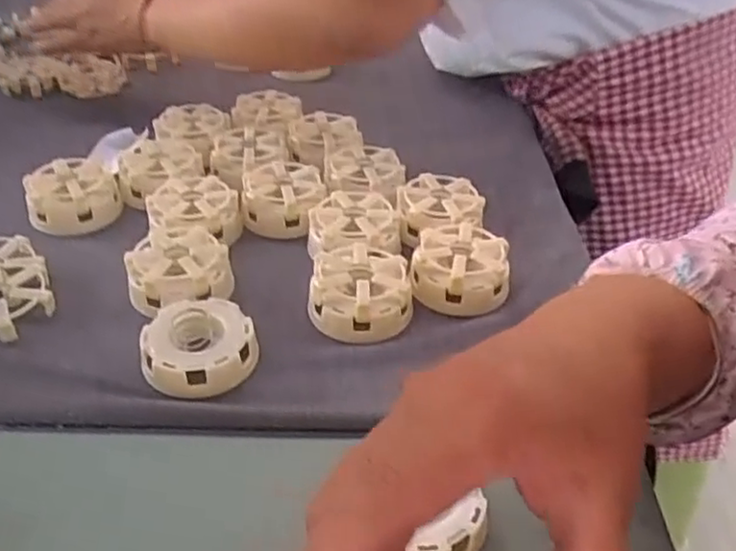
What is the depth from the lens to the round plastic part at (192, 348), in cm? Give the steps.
Edge pixels: (139, 348), (259, 348)
Actual span parallel to the image plane ≈ 7.1 cm
Apparent span = 259 − 139 = 120 px
Focal length ≈ 700 px
Distance from the camera = focal length × actual span / apparent span = 700 × 7.1 / 120 = 41.4 cm
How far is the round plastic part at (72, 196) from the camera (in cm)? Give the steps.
Edge pixels: (24, 198), (122, 198)
Actual span parallel to the image plane ≈ 7.5 cm
Apparent span = 122 − 24 = 98 px
Distance from the camera = focal length × actual span / apparent span = 700 × 7.5 / 98 = 53.6 cm
